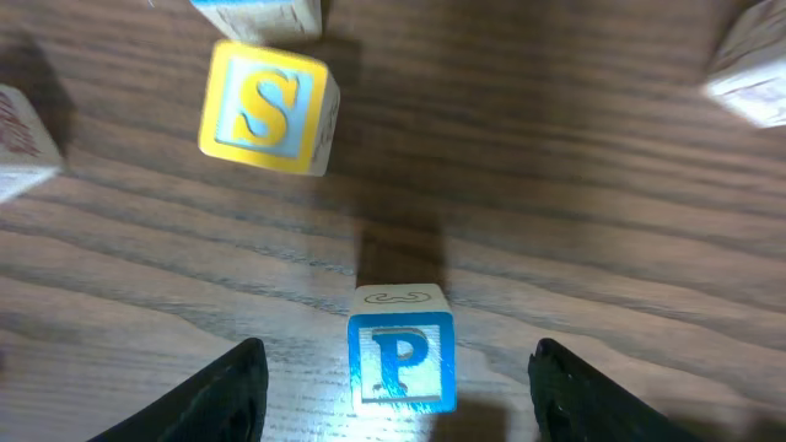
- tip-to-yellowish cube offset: Left by 3.2 centimeters, then up by 5.5 centimeters, then forward by 3.7 centimeters.
